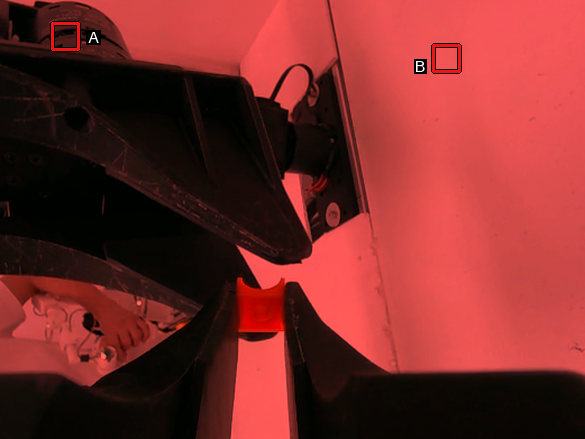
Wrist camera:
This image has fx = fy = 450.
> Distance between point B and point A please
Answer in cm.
32 centimeters
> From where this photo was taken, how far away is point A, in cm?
20 centimeters
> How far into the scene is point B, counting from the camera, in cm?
41 centimeters
